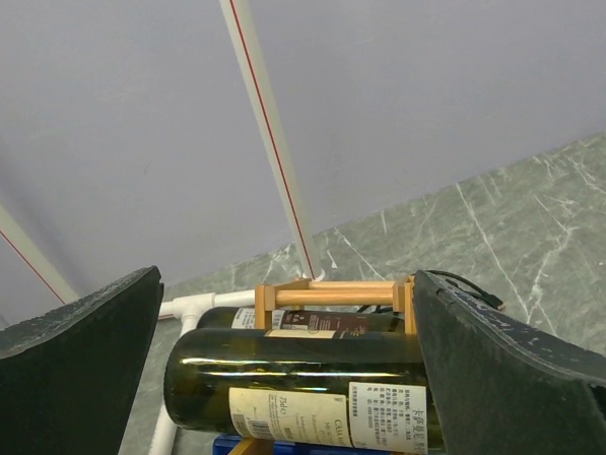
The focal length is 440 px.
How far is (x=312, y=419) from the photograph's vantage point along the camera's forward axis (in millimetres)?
271

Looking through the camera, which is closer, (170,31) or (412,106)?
(170,31)

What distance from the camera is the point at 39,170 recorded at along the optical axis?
0.60 metres

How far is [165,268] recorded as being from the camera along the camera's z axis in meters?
0.75

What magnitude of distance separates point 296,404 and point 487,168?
2.220 ft

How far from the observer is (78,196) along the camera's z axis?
25.15 inches

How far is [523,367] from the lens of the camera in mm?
76

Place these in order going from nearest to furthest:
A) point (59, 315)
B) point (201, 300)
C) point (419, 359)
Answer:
point (59, 315) → point (419, 359) → point (201, 300)

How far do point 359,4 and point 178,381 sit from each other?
525 mm

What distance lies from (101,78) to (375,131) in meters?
0.40

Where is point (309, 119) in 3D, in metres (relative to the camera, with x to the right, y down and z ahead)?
(0.009, -0.164, 0.665)

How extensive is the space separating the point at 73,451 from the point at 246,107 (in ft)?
1.91

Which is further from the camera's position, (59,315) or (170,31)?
(170,31)

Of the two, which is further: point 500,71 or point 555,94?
point 555,94

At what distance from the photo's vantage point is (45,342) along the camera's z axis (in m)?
0.08

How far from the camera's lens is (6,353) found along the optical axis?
0.08m

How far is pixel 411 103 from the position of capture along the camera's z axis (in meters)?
0.69

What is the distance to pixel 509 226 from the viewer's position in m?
0.69

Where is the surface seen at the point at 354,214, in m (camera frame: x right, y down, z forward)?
(0.093, -0.023, 0.788)

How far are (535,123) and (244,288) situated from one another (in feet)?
1.94

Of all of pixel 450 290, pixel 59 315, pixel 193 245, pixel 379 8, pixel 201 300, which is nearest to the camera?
pixel 59 315

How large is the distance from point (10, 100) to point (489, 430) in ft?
2.11

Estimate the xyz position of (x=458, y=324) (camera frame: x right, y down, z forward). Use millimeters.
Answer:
(38, 24, 107)
